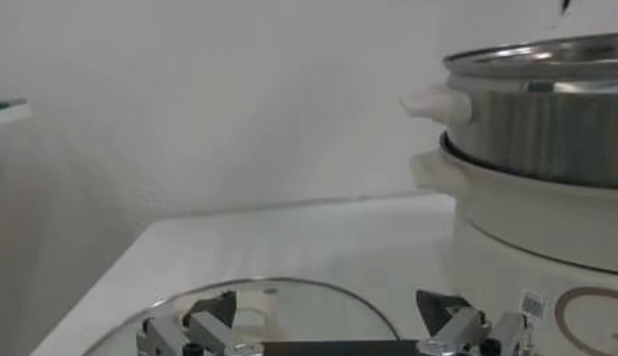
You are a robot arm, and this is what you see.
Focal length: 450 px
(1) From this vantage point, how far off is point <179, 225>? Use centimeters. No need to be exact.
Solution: 68
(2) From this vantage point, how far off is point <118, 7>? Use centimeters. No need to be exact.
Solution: 64
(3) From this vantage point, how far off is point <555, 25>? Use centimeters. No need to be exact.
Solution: 63
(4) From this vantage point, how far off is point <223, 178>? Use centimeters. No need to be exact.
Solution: 71
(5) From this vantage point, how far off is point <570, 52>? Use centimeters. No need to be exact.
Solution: 46
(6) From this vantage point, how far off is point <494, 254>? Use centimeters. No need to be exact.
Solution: 34
